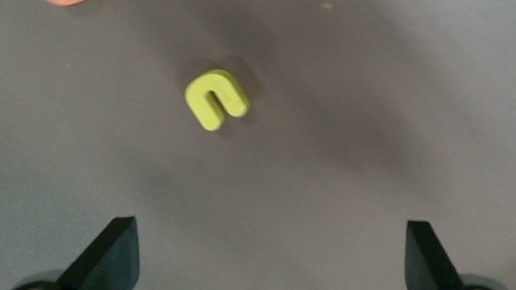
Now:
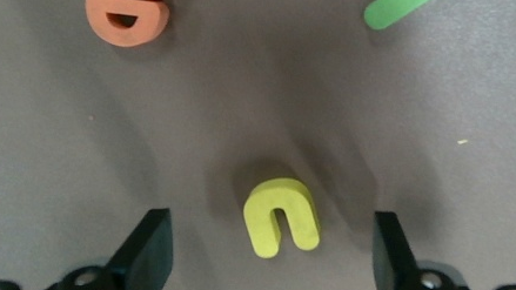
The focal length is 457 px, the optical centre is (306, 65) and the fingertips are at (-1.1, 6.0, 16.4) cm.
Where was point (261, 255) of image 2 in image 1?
[208, 129]
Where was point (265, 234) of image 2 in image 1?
[206, 112]
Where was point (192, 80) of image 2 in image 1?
[125, 17]
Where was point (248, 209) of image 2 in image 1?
[189, 97]
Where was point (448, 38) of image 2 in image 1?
out of view
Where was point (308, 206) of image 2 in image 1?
[230, 83]
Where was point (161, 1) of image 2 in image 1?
out of view
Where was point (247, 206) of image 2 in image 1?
[187, 94]
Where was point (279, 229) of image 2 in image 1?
[216, 106]
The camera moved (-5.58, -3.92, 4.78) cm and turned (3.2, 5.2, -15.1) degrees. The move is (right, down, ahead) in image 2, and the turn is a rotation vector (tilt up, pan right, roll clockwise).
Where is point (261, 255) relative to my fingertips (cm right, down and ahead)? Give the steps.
In image 1: (208, 129)
Lens distortion: small
With the camera's turn undone = (208, 129) rotated by (-3.2, -5.2, 15.1) degrees = (146, 123)
Shift in y = 123 - 255 = -132 px
Pixels from centre = 123 - 65 = 58 px
Depth = (focal length × move down - pixels from centre × move ahead) / shift = (457 × (-3.92) - 58 × 4.78) / (-132) = (-1791.44 - 277.24) / (-132) = -2068.68 / (-132) = 15.7 cm
Right of the camera = (x - centre x) × depth / focal length = (261 - 306) × 15.7 / 457 = -1.5 cm
Down from the camera = (y - centre y) × depth / focal length = (255 - 65) × 15.7 / 457 = 6.5 cm
From the fingertips = (right, down, depth) - fingertips = (-1.5, 6.5, 15.7) - (-1.1, 6.0, 16.4) = (-0.4, 0.5, -0.7) cm
Would the fingertips close on that exact spot? yes
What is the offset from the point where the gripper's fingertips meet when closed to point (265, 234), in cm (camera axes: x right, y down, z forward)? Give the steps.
In image 1: (206, 112)
Lens distortion: small
With the camera's turn undone = (206, 112) rotated by (-3.2, -5.2, 15.1) degrees = (149, 105)
Shift in y = 105 - 234 = -129 px
Pixels from centre = 105 - 65 = 40 px
Depth = (focal length × move down - pixels from centre × move ahead) / shift = (457 × (-3.92) - 40 × 4.78) / (-129) = (-1791.44 - 191.2) / (-129) = -1982.64 / (-129) = 15.4 cm
Right of the camera = (x - centre x) × depth / focal length = (265 - 306) × 15.4 / 457 = -1.4 cm
Down from the camera = (y - centre y) × depth / focal length = (234 - 65) × 15.4 / 457 = 5.7 cm
From the fingertips = (right, down, depth) - fingertips = (-1.4, 5.7, 15.4) - (-1.1, 6.0, 16.4) = (-0.3, -0.3, -1.0) cm
Would the fingertips close on that exact spot? yes
